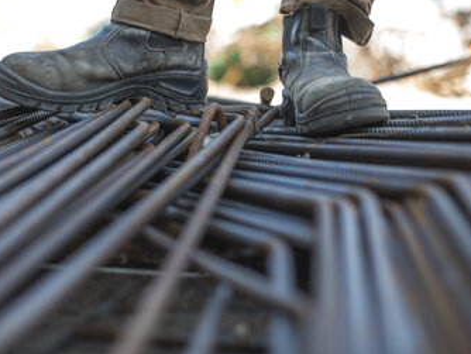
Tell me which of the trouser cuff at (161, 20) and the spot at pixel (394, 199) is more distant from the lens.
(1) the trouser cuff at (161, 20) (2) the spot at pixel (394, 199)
(1) the trouser cuff at (161, 20)

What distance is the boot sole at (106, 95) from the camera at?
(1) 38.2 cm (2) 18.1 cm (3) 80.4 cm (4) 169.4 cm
(3) 80.4 cm

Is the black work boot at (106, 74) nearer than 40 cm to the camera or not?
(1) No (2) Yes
(1) No

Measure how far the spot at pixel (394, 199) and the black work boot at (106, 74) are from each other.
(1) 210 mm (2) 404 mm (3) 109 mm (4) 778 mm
(2) 404 mm

